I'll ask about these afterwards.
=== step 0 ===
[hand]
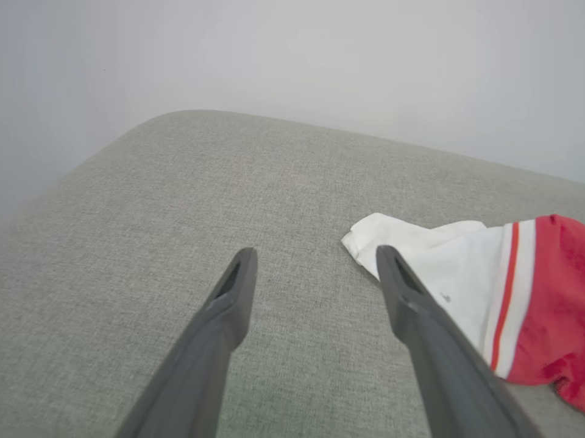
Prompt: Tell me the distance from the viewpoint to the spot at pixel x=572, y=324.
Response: 14.7 centimetres.

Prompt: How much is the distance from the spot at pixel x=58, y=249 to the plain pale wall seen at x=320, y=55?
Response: 41.8 centimetres.

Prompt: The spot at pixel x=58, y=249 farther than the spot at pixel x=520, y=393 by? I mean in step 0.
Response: 6.6 centimetres.

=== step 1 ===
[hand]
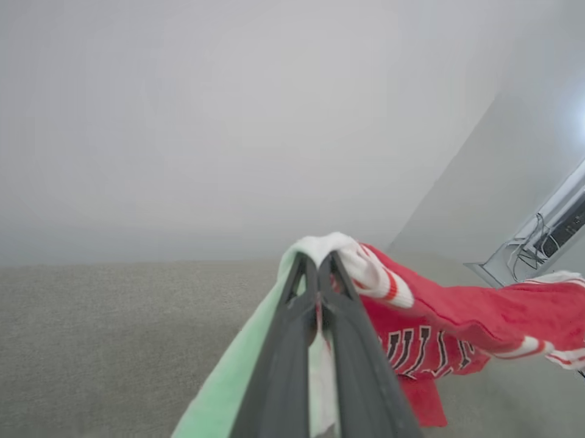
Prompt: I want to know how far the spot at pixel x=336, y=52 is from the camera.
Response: 38.3 centimetres.

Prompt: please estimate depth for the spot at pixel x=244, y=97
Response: 36.9 centimetres.

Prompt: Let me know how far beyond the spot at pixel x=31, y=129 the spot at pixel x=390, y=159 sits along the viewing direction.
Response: 24.8 centimetres.

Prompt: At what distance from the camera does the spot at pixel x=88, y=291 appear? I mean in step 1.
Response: 30.5 centimetres.

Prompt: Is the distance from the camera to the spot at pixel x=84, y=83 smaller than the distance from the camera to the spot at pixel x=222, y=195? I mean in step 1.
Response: Yes.

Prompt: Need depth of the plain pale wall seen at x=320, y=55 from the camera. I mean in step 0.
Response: 45.3 centimetres.

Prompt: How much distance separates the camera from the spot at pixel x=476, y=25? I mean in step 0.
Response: 38.2 centimetres.

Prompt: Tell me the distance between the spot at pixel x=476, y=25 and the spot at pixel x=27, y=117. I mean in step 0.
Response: 80.9 centimetres.

